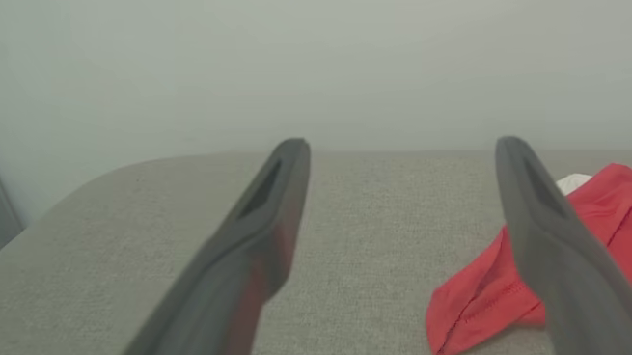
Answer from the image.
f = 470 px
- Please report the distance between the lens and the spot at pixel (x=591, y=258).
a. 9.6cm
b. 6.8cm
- b
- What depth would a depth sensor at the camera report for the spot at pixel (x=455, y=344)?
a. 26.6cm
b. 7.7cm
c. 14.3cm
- a
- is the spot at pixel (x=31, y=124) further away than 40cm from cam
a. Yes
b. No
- a
